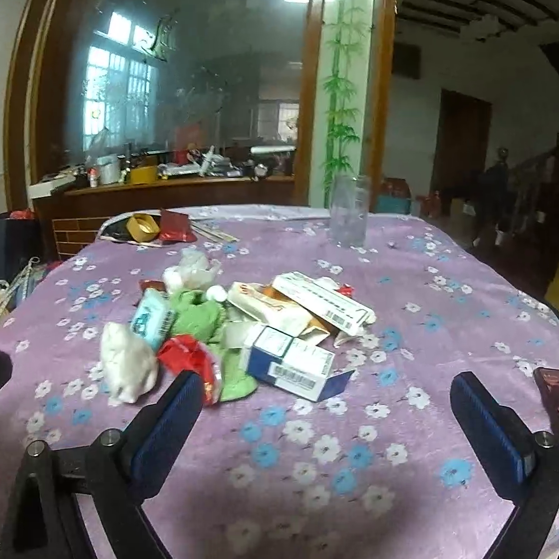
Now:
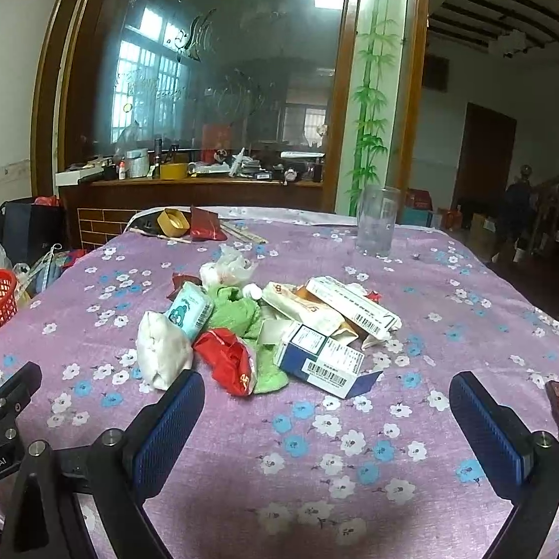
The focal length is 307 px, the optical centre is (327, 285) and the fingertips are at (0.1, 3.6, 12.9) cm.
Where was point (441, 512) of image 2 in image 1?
[426, 519]
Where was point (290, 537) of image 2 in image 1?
[261, 555]
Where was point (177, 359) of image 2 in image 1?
[140, 370]
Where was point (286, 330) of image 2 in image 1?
[250, 333]
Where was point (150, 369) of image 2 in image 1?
[114, 382]
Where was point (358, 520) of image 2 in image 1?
[333, 533]
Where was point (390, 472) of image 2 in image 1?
[368, 479]
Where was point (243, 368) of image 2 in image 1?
[206, 375]
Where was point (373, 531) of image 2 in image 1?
[350, 544]
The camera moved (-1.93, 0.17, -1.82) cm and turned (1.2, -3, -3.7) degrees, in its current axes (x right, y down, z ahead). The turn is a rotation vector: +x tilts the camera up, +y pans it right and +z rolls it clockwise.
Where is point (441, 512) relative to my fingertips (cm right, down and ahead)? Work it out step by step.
Match in image 1: (426, 519)
Lens distortion: too large to triangulate
Depth by eye ≈ 16.6 cm
Right of the camera ≈ 8.4 cm
Down from the camera ≈ 16.5 cm
From the fingertips = (right, down, depth) - fingertips = (8.4, 16.5, 16.6) - (0.1, 3.6, 12.9) = (8.3, 12.9, 3.7) cm
Is that point where the fingertips would close? no
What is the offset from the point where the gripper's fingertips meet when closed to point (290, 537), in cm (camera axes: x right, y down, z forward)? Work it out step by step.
Match in image 1: (261, 555)
Lens distortion: too large to triangulate
Depth by eye ≈ 14.5 cm
Right of the camera ≈ -2.3 cm
Down from the camera ≈ 16.1 cm
From the fingertips = (right, down, depth) - fingertips = (-2.3, 16.1, 14.5) - (0.1, 3.6, 12.9) = (-2.4, 12.5, 1.6) cm
Is that point where the fingertips would close? no
